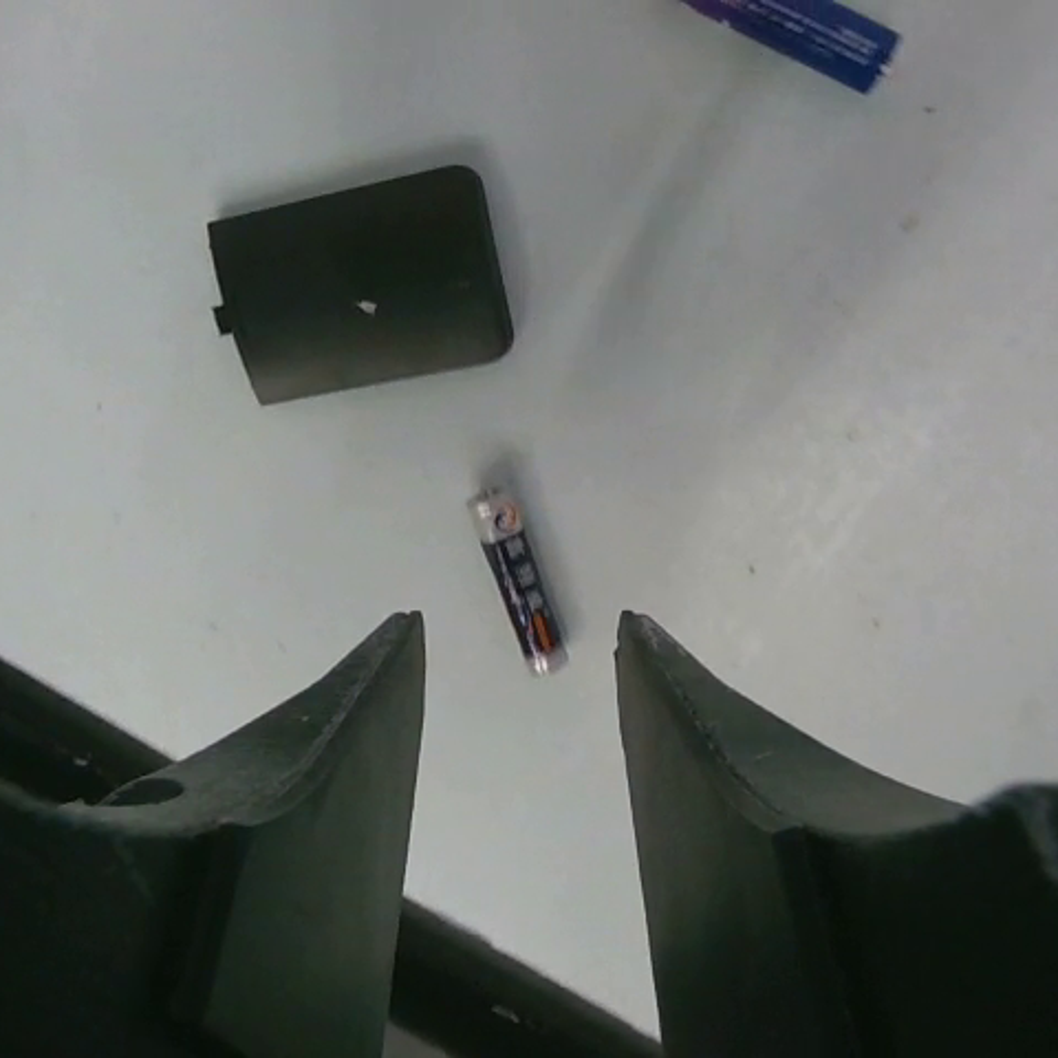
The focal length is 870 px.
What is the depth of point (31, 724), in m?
0.237
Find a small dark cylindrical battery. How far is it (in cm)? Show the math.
Location: (499, 519)
Edges: (488, 490), (550, 671)
Span in pixels = sqrt((550 - 488)^2 + (671 - 490)^2) = 191 px
Real span ≈ 4.4 cm
Distance from the camera = focal length * real span / span in pixels = 870 * 4.4 / 191 = 20.0 cm
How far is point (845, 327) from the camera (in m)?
0.165
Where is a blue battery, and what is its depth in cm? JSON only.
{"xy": [821, 34], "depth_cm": 14.1}
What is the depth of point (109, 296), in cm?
18.5
